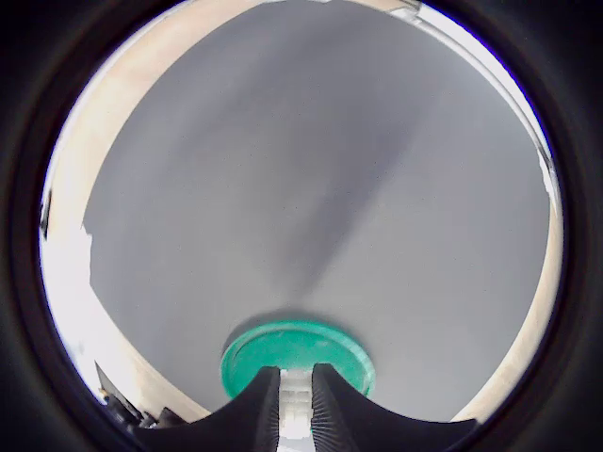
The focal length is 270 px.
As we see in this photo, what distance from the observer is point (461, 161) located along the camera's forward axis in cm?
12.4

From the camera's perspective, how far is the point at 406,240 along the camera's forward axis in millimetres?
125

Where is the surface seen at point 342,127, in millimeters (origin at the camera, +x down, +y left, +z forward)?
(-55, -20, 128)

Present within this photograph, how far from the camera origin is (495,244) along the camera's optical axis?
4.77 inches

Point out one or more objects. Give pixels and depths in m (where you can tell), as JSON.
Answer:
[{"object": "white terminal", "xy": [295, 403]}, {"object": "green lid", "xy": [282, 343], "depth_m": 0.124}]

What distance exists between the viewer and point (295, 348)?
0.123 meters

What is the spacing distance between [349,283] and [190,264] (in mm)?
82

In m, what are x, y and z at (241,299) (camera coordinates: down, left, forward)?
(0.033, 0.031, 0.128)

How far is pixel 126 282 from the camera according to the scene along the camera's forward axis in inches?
5.24

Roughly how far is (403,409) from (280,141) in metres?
0.186

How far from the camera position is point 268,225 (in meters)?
0.129

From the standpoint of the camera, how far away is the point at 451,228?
4.87 inches

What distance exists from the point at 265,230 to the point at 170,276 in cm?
6.3

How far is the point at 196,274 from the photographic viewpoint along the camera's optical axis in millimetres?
130

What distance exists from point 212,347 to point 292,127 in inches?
5.03
